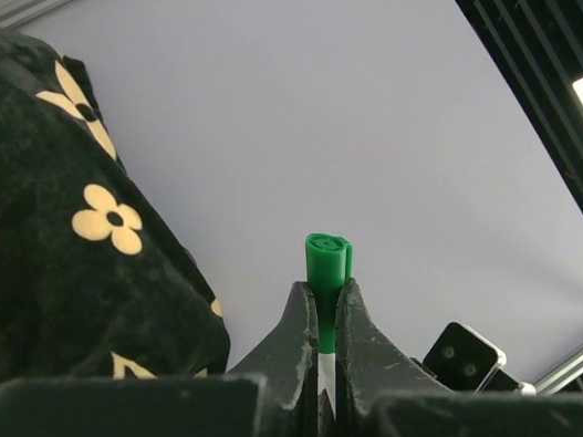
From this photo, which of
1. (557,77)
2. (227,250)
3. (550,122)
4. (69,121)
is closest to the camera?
(69,121)

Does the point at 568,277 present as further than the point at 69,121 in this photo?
Yes

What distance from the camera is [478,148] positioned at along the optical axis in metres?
0.867

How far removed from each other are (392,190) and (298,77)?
0.263m

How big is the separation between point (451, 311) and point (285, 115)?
46.6 centimetres

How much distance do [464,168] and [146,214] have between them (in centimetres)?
55.7

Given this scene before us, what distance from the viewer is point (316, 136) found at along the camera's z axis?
0.858 metres

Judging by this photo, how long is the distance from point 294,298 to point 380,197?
2.469ft

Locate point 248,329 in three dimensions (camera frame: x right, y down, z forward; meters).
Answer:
(-0.074, 0.194, 0.841)

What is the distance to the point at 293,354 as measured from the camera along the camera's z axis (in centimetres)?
8.7

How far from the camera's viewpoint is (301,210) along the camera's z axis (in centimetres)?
85.3

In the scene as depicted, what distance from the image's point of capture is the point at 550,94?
7.565 ft

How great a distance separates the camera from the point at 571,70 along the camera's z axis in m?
2.153

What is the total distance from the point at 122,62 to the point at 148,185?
0.710 feet

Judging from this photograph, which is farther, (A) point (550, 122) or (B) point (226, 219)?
(A) point (550, 122)

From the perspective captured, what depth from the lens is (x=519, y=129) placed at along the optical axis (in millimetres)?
871

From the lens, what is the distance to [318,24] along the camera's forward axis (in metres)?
0.866

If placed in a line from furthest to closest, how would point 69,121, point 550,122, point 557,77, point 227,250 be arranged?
1. point 550,122
2. point 557,77
3. point 227,250
4. point 69,121

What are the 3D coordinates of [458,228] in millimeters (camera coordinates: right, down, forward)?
(309, 18, 861)

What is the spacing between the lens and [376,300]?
85.0 cm

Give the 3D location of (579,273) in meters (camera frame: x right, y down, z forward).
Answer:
(0.550, 0.105, 0.866)

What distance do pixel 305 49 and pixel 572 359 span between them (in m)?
0.758

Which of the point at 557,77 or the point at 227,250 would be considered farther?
the point at 557,77
